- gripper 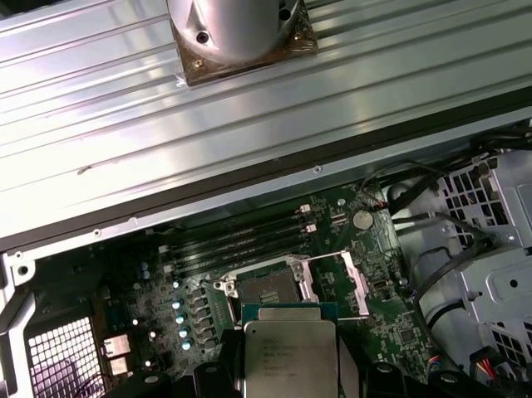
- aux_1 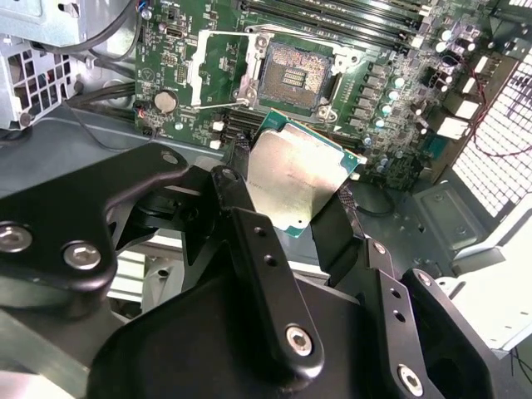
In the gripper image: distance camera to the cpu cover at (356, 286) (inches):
13.0
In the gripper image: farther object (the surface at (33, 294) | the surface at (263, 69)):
surface at (263, 69)
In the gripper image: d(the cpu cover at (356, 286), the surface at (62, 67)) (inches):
16.5
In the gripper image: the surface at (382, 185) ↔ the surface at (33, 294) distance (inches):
12.7
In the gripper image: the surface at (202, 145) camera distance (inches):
14.7
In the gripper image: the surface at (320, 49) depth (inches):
15.1
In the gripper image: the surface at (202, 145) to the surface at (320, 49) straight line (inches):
7.0
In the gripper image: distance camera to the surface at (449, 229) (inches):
13.6
